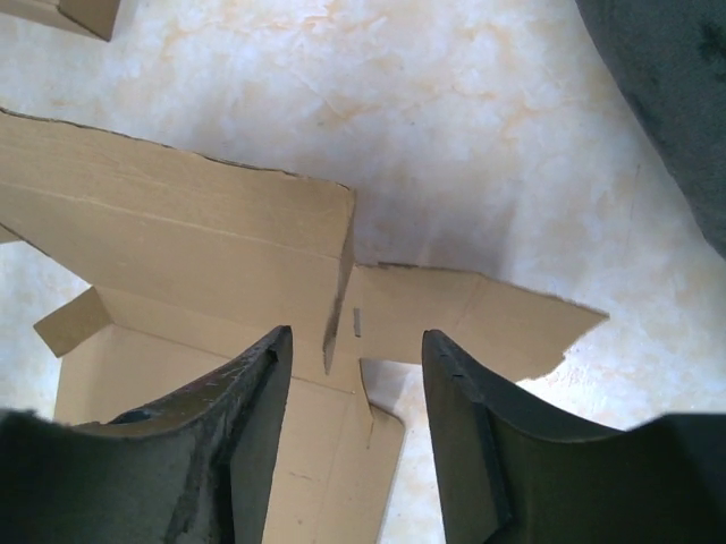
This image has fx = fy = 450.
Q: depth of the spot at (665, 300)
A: 360 millimetres
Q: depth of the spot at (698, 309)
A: 355 millimetres
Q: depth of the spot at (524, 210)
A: 381 millimetres
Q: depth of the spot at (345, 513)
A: 427 millimetres
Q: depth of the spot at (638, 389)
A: 367 millimetres
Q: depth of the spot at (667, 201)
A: 357 millimetres
